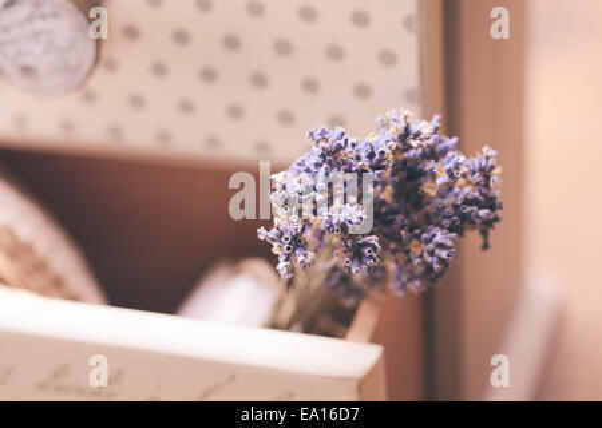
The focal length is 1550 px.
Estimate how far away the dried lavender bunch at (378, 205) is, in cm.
43.2
